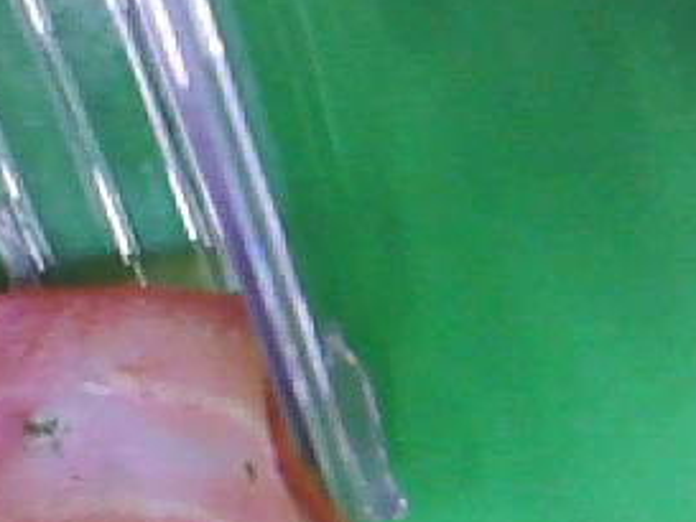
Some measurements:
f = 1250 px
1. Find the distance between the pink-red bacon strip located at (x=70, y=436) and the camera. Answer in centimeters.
16.7
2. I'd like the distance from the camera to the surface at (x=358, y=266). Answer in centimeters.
16.1
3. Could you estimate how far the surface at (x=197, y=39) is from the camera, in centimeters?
15.0
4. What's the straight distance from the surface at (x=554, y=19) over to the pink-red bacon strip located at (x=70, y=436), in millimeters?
82
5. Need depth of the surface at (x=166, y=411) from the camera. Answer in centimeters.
16.1
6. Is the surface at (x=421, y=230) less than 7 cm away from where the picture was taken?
Nope
